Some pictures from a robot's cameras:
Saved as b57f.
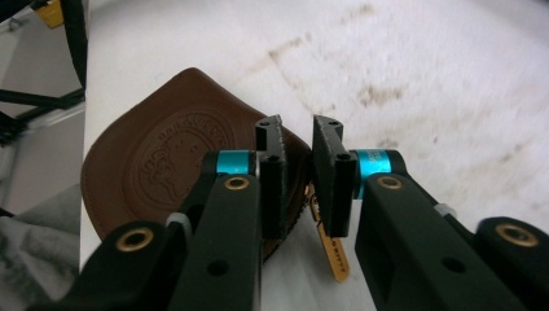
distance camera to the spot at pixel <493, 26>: 0.153 metres
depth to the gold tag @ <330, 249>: 0.110 metres
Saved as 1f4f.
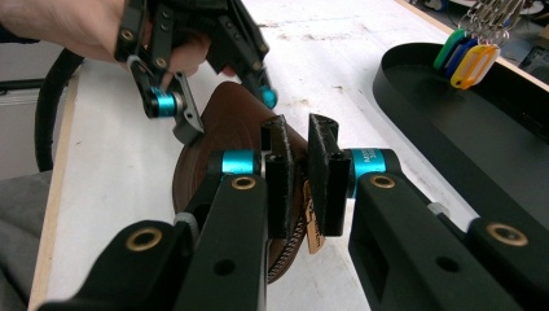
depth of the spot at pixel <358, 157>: 0.087 metres
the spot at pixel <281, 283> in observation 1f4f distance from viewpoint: 0.164 metres
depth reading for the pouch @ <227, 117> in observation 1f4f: 0.145 metres
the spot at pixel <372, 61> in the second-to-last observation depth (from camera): 0.162 metres
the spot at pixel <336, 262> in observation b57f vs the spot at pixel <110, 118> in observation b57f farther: The spot at pixel <110, 118> in observation b57f
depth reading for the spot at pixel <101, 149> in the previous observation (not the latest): 0.141 metres
